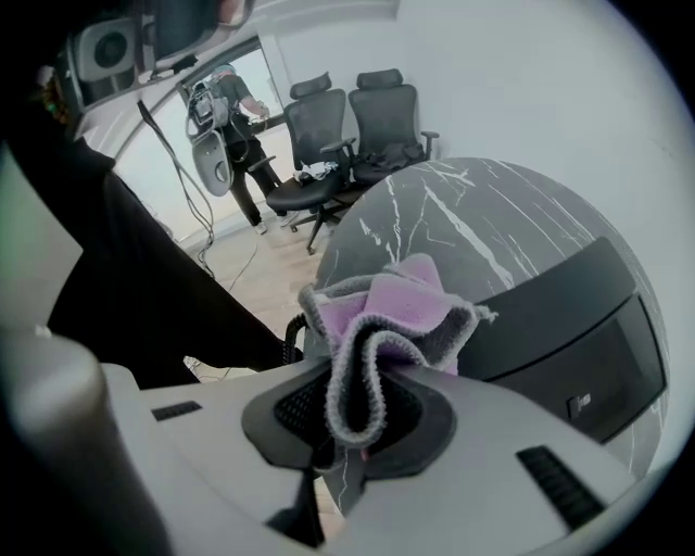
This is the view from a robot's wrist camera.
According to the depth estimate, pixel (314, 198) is 36.4 inches from the camera.
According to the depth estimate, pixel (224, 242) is 70.4 inches from the camera.
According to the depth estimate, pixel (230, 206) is 72.0 inches from the camera.
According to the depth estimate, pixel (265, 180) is 41.2 inches from the camera.
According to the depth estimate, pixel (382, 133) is 41.7 inches from the camera.
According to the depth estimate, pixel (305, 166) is 45.2 inches from the camera.
